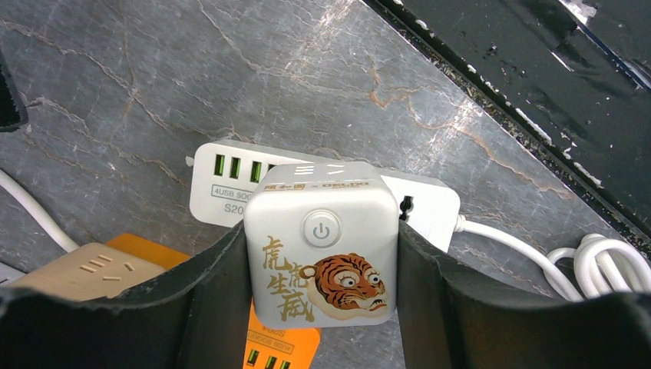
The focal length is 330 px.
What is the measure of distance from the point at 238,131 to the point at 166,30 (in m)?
0.077

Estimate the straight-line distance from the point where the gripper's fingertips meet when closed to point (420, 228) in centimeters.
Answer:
7.4

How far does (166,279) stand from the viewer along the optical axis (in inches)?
3.25

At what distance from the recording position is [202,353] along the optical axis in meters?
0.074

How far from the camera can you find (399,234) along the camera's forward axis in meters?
0.122

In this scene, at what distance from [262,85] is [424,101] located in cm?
10.5

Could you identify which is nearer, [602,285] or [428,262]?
[428,262]

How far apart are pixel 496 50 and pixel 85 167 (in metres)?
0.282

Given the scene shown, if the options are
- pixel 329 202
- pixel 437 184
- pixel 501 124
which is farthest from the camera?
pixel 501 124

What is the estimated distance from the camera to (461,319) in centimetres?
6.5

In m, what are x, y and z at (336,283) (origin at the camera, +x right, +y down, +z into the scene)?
(0.002, 0.036, 0.123)

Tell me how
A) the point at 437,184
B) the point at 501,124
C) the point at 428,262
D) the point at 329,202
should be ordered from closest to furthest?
the point at 428,262 → the point at 329,202 → the point at 437,184 → the point at 501,124

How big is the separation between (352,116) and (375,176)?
0.089 metres

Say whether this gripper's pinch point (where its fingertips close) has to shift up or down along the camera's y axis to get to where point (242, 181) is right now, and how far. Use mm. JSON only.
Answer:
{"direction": "up", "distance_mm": 21}

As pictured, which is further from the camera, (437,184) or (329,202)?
(437,184)

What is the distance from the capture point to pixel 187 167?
22.6cm

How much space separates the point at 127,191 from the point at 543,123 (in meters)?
0.284

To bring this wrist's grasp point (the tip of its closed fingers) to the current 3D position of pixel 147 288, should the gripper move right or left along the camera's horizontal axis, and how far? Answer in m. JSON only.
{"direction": "left", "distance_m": 0.040}

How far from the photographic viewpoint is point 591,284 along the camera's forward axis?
0.207m

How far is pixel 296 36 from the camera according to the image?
0.208m

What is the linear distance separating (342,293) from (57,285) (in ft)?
0.457

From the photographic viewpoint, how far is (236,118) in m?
0.218

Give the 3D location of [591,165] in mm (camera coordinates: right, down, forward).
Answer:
(172, -13, 217)

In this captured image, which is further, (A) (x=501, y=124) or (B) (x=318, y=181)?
(A) (x=501, y=124)

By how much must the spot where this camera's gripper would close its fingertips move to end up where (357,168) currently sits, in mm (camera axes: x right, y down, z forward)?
(14, -26, 2)

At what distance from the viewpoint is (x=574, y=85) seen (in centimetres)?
20.7

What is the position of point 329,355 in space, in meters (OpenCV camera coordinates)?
(-0.001, 0.128, 0.251)
